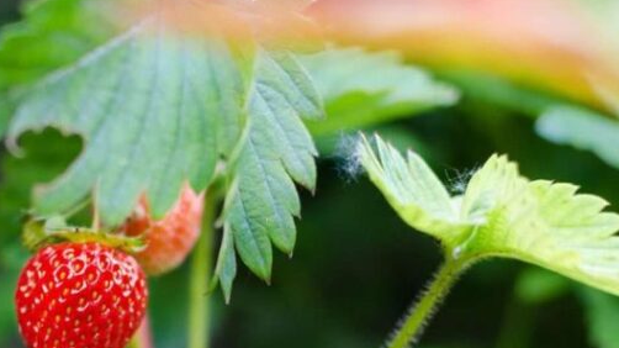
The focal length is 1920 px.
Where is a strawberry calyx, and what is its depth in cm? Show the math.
Location: (72, 233)
Endpoints: (24, 231), (144, 243)
Size in the image = sqrt((144 - 24)^2 + (243 - 231)^2) = 121 px
Actual size ≈ 1.3 cm
Depth = focal length * actual size / size in the image = 1920 * 1.3 / 121 = 20.6 cm
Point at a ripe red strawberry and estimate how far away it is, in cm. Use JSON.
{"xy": [79, 309], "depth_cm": 19.9}
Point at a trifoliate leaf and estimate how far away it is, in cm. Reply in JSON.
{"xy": [514, 221], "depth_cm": 19.1}
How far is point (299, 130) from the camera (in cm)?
19.5
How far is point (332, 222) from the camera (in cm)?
33.0
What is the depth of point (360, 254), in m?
0.334
